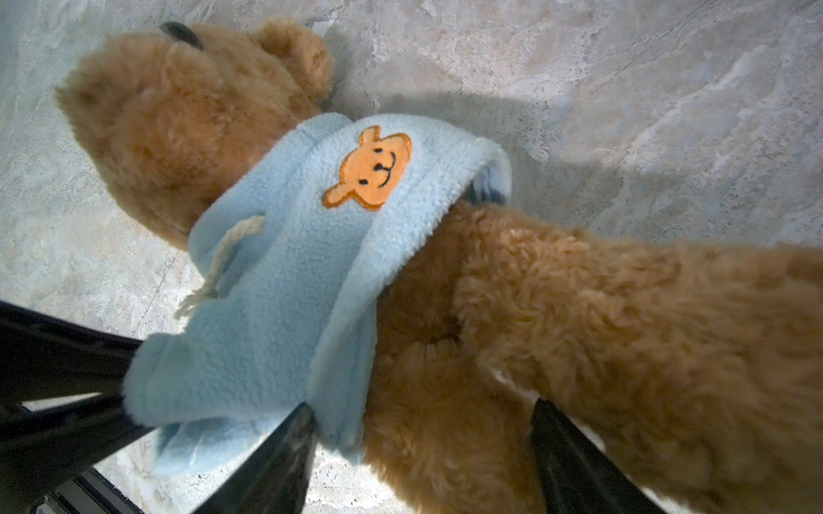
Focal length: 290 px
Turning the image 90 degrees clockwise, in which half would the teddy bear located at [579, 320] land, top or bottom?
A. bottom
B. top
A
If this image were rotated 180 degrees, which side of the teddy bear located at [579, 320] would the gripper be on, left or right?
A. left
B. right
B
